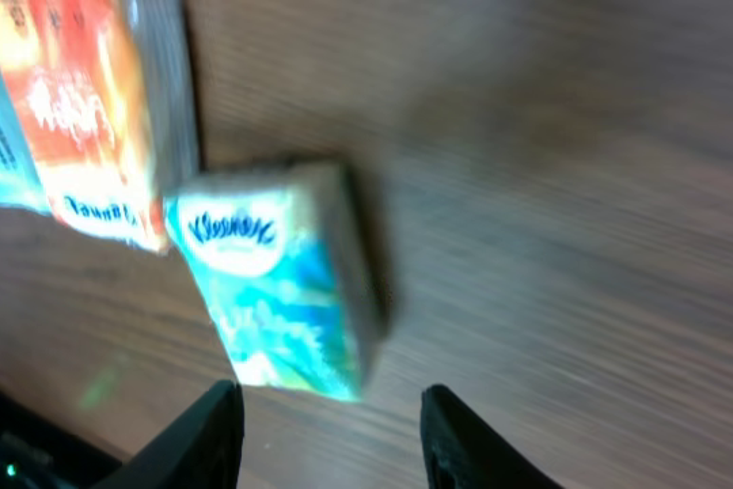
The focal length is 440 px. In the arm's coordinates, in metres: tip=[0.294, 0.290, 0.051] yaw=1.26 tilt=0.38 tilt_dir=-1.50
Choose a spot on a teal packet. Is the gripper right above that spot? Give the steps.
Teal packet: pixel (262, 226)
Spot straight below the gripper: (398, 262)
Error right in the picture ≈ -0.030 m
Error up in the picture ≈ 0.023 m
Picture right, in the arm's axes = (cos(yaw), sin(yaw)) = (cos(1.26), sin(1.26)) = (0.306, 0.952)
Picture up, in the arm's axes = (-sin(yaw), cos(yaw)) = (-0.952, 0.306)
Move = error right × picture right + error up × picture up = -0.030 × (0.306, 0.952) + 0.023 × (-0.952, 0.306) = (-0.031, -0.022) m
Target = tip + move = (0.294, 0.290) + (-0.031, -0.022) = (0.263, 0.268) m
Length of the move = √((-0.031)² + (-0.022)²) = 0.038 m
Lined up (within 0.02 m)? 0.038 ≥ 0.02, so no
